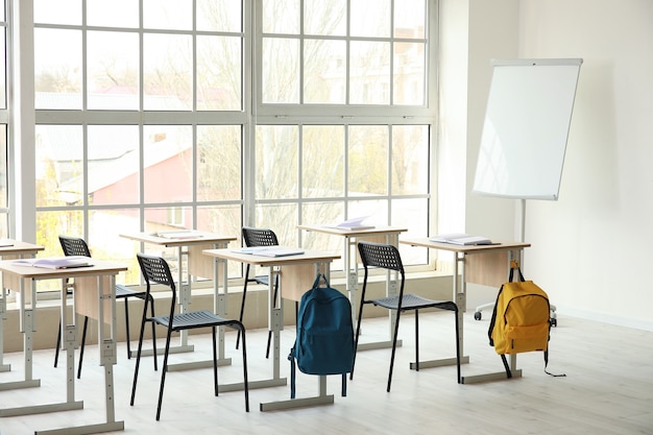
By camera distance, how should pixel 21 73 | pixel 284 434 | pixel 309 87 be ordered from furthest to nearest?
pixel 309 87, pixel 21 73, pixel 284 434

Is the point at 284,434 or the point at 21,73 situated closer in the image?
the point at 284,434

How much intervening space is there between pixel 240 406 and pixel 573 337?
116 inches

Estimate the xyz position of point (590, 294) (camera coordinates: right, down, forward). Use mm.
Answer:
(2082, 608, 7848)

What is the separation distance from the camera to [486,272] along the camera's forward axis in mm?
6055

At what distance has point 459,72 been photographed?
8.27m

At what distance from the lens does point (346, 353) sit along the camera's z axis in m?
5.06

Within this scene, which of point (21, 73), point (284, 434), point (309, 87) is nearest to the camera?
point (284, 434)

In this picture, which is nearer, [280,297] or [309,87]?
[280,297]

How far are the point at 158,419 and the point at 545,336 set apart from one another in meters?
2.26

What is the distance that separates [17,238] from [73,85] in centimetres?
114

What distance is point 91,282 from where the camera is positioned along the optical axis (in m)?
4.78

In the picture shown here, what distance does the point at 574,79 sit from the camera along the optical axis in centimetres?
739

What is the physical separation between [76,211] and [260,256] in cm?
219

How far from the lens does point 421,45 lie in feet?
27.8

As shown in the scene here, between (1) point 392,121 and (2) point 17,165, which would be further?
(1) point 392,121

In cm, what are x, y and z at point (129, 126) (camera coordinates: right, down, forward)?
(-141, -65, 717)

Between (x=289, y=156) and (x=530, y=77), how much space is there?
196cm

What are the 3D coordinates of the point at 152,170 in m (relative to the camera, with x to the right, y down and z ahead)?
(-1.27, -0.34, 7.30)

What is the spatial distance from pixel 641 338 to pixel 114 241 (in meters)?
3.83

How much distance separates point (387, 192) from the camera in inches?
328

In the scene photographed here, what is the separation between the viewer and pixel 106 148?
23.3ft

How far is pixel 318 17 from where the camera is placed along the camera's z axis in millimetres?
7914
